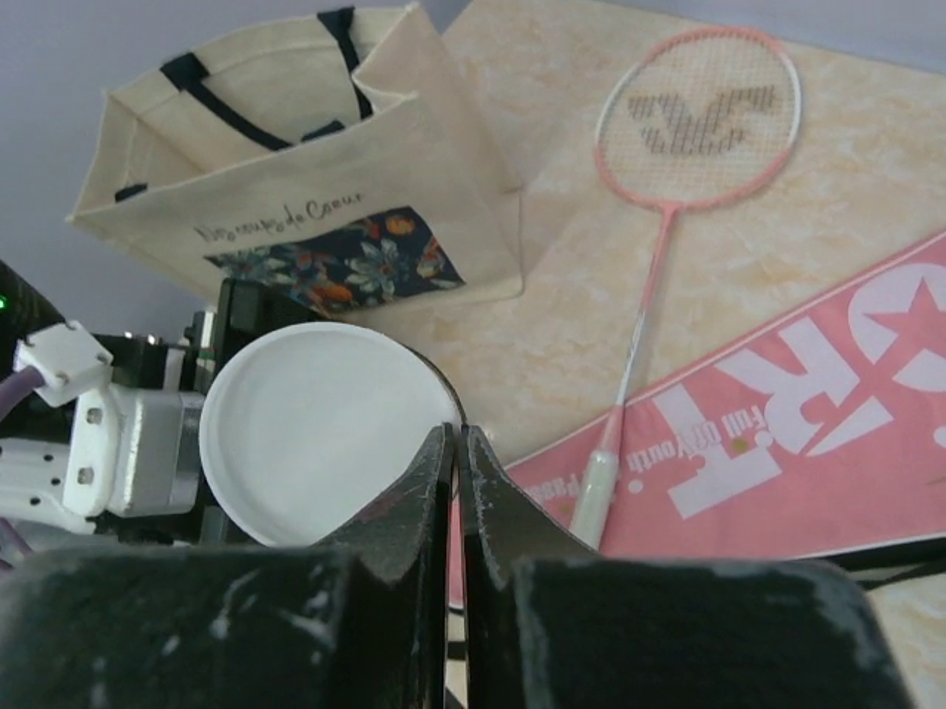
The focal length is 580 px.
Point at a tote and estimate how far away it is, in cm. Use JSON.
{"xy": [314, 158], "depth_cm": 42.1}
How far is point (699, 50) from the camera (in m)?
0.633
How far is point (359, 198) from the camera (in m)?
0.477
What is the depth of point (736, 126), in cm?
57.9
